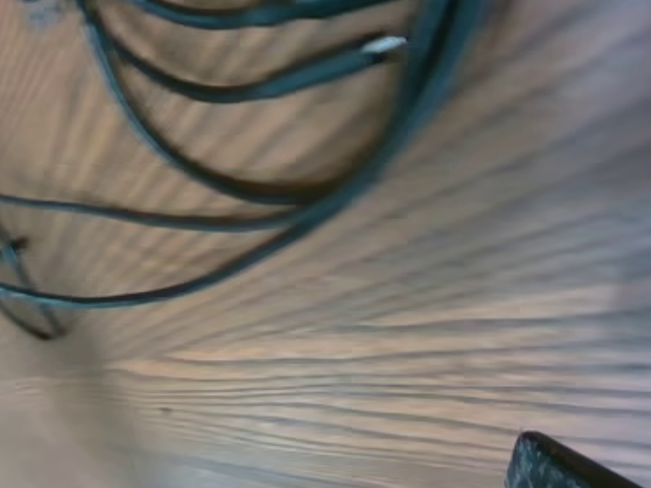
Operator: Which is nearer to us in this shot, the spot at pixel x=396, y=79 or the spot at pixel x=231, y=230?
Robot: Pretty sure it's the spot at pixel x=396, y=79.
Operator: Which is nearer to us in this shot, the spot at pixel x=326, y=193 or the spot at pixel x=324, y=383?
Robot: Pretty sure it's the spot at pixel x=326, y=193.
Operator: Which is nearer to us in this shot, the spot at pixel x=478, y=140 or the spot at pixel x=167, y=76?
Robot: Pretty sure it's the spot at pixel x=478, y=140.
